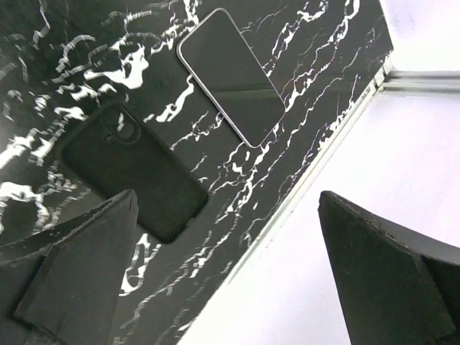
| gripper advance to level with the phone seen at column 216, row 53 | 21 centimeters |
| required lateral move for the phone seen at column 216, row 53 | Left |
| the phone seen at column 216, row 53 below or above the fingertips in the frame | Above |
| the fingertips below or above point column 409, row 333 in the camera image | Above |
